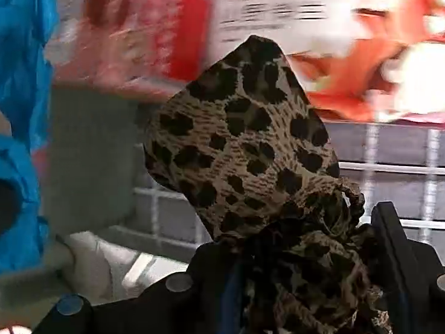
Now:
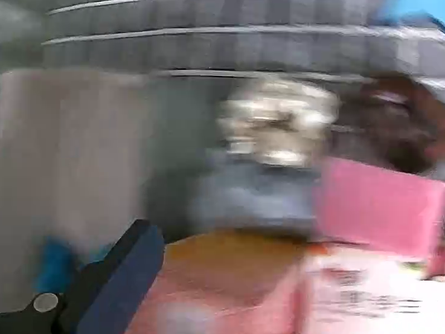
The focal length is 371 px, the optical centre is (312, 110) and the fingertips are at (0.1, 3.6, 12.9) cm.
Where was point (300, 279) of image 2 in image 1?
out of view
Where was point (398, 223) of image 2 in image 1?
out of view
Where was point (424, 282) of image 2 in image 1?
out of view
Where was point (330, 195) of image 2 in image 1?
out of view
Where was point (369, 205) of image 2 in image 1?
out of view
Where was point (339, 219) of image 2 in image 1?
out of view
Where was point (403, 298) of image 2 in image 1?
[302, 2]
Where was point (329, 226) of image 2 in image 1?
out of view
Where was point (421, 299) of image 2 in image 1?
[320, 3]
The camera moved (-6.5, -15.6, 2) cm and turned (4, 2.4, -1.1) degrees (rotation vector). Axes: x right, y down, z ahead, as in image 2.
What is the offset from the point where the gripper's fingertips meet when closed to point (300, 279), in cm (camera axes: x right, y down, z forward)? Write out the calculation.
Match in image 1: out of view, so can't triangulate
Depth by eye ≈ 19.6 cm
Right of the camera ≈ -0.7 cm
Down from the camera ≈ 9.7 cm
From the fingertips = (right, down, depth) - fingertips = (-0.7, 9.7, 19.6) - (0.1, 3.6, 12.9) = (-0.8, 6.1, 6.7) cm
Would closing now pinch that exact spot? no
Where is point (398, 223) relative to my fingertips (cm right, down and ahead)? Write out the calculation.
Match in image 1: out of view, so can't triangulate
Depth by eye ≈ 19.0 cm
Right of the camera ≈ 4.6 cm
Down from the camera ≈ 6.1 cm
From the fingertips = (right, down, depth) - fingertips = (4.6, 6.1, 19.0) - (0.1, 3.6, 12.9) = (4.5, 2.5, 6.1) cm
Would closing now pinch that exact spot? no
